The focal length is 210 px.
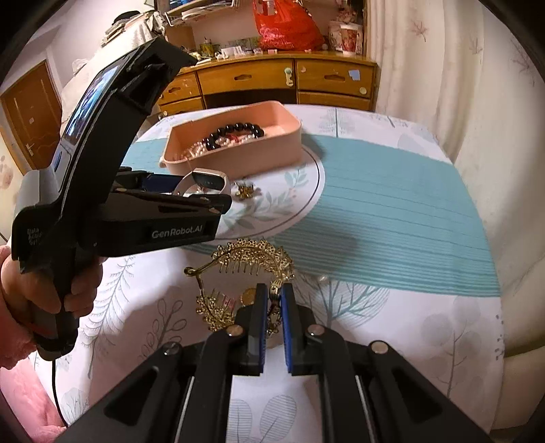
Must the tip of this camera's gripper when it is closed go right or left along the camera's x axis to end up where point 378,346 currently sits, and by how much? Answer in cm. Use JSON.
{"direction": "right", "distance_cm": 3.7}

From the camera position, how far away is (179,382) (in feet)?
0.171

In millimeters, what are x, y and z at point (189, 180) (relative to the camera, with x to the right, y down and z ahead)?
(-92, -60, 211)

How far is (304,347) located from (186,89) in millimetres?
1221

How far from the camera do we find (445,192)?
0.208 m

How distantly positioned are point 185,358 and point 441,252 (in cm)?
22.9

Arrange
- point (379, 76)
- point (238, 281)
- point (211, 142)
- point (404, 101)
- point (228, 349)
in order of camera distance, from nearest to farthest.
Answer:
point (228, 349) < point (238, 281) < point (211, 142) < point (404, 101) < point (379, 76)

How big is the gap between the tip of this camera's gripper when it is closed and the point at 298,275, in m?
0.044

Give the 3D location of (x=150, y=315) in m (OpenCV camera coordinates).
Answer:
(-0.112, 0.074, 0.155)

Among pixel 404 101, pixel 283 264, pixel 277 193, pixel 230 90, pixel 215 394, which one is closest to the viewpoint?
pixel 215 394

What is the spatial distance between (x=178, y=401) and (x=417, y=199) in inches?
10.77

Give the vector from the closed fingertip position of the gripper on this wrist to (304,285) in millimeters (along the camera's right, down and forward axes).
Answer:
(24, 4, 34)

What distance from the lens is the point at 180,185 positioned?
0.667 ft

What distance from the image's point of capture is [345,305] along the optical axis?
0.149m

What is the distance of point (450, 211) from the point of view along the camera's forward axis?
0.619ft

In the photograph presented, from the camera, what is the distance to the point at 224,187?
0.190 m

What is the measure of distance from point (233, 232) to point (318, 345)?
0.149 m

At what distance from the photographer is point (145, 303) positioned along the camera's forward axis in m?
0.163

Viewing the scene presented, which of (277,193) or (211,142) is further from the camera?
(211,142)

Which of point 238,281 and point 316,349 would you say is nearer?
point 316,349

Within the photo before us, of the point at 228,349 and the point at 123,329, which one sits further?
the point at 123,329

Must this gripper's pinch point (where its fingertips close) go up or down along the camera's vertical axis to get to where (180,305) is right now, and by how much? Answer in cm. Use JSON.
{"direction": "down", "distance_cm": 2.5}

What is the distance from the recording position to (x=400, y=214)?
193 millimetres

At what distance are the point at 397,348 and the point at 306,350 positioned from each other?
0.108m

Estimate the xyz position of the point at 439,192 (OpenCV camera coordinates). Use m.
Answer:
(0.221, -0.056, 0.208)

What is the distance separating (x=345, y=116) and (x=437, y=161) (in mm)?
190

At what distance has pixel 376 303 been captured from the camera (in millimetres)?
146
